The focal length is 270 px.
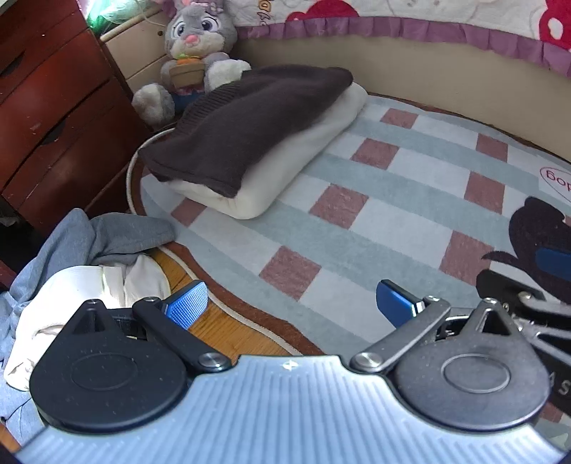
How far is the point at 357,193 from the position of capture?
39.5 centimetres

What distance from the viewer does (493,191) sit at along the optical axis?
33.7 cm

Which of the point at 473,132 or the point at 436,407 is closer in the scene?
the point at 436,407

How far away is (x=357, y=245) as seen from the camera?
1.135 ft

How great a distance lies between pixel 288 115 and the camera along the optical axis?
0.352 m

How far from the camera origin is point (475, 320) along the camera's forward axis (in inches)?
3.07

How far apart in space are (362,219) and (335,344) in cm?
17.5

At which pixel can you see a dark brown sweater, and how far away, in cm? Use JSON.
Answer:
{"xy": [250, 125], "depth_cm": 32.2}

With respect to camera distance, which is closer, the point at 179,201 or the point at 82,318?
the point at 82,318

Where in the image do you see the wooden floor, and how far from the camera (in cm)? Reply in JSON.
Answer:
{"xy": [214, 325], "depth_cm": 32.6}

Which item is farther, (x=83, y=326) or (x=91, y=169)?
(x=91, y=169)

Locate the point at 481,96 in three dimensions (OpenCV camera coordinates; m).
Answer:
(0.386, -0.278, 0.381)

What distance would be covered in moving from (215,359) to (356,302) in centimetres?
25.9

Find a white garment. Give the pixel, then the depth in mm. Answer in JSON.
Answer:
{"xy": [71, 296], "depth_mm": 299}

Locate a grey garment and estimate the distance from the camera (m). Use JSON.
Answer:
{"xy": [107, 236], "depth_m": 0.387}

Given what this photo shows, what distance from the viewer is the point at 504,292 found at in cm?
9.7

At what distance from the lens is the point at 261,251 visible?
1.230ft

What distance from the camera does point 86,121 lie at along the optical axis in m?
0.401

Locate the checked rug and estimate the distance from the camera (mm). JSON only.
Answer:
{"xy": [357, 228], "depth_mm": 359}

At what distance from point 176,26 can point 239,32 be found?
19.4cm

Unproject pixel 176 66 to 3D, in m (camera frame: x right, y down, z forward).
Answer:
(-0.288, -0.431, 0.547)

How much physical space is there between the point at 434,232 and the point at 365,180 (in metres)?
0.138
